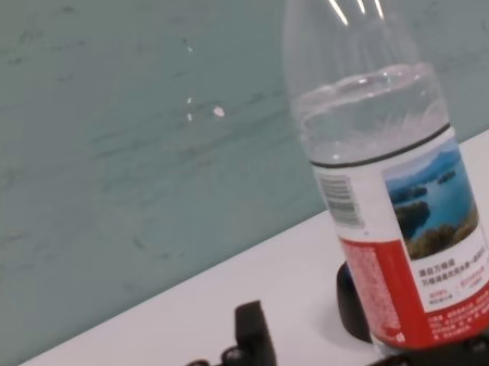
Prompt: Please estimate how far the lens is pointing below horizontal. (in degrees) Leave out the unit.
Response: 15

